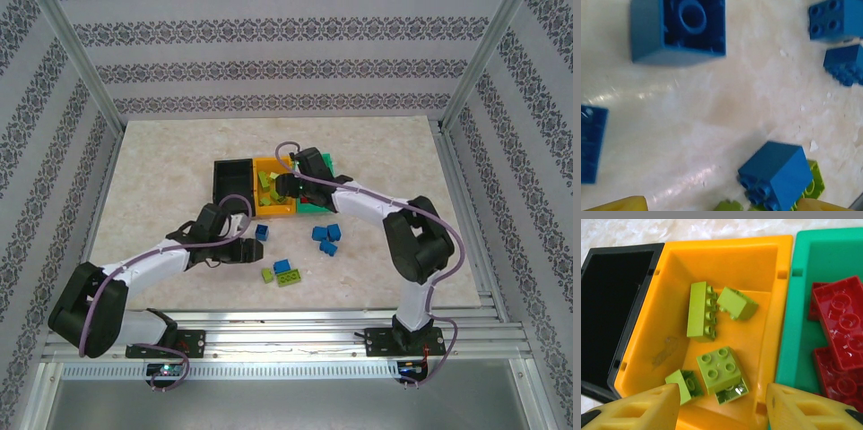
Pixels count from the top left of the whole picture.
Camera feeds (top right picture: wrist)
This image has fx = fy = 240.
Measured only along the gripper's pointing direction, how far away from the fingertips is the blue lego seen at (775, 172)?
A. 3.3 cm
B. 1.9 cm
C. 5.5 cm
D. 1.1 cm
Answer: C
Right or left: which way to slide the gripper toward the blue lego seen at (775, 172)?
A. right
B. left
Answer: A
